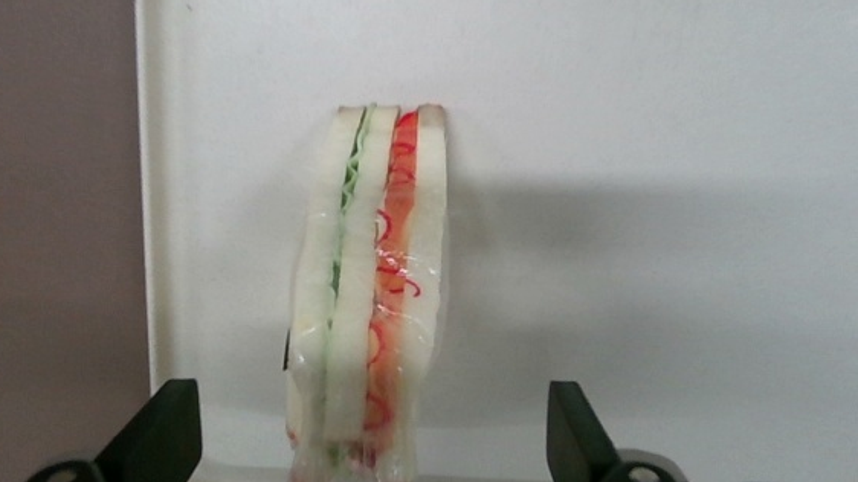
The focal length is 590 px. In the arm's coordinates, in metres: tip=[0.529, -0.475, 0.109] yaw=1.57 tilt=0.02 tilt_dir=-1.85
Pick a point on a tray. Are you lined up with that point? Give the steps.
Tray: pixel (678, 177)
Where the gripper would land: (383, 363)
Gap right in the image ~ 0.124 m
Gap up in the image ~ 0.045 m
Image right, in the arm's axes = (cos(yaw), sin(yaw)) = (cos(1.57), sin(1.57)) = (0.001, 1.000)
Image up, in the arm's axes = (-sin(yaw), cos(yaw)) = (-1.000, 0.001)
Move = gap right * image right + gap up * image up = 0.124 * (0.001, 1.000) + 0.045 * (-1.000, 0.001) = (-0.045, 0.124) m
Target = tip + move = (0.529, -0.475) + (-0.045, 0.124) = (0.484, -0.351) m
Distance to move = sqrt((-0.045)**2 + 0.124**2) = 0.132 m
Lined up (within 0.02 m)? 0.132 >= 0.02, so no
